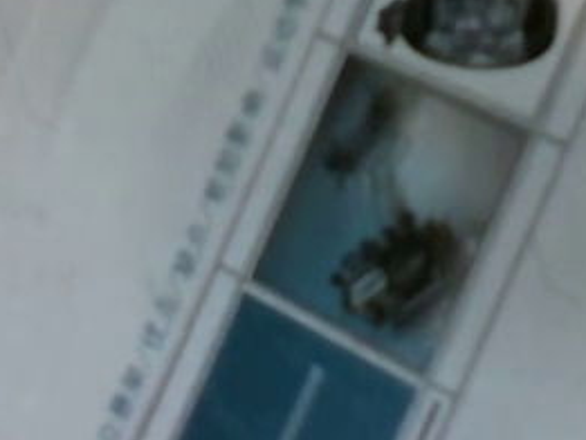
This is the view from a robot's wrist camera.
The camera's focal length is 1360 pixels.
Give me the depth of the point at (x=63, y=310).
Its depth is about 161 millimeters.
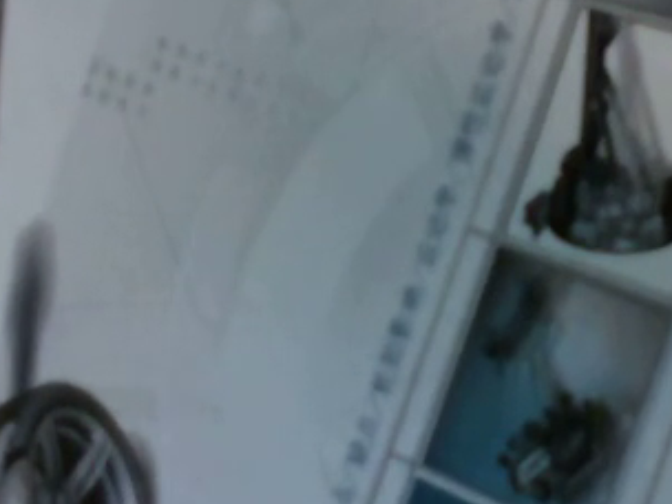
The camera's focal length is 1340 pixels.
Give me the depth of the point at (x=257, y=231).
Its depth is about 153 millimeters.
